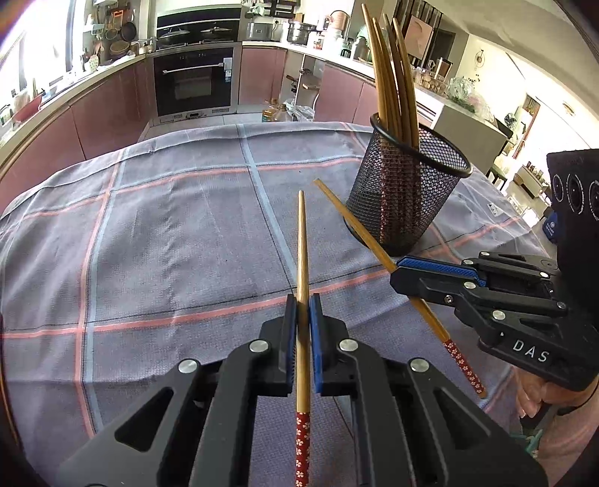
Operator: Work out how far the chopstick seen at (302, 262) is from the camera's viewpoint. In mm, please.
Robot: 137 millimeters
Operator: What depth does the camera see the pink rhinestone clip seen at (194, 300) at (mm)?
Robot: I can't answer that: there isn't a pink rhinestone clip in the photo.
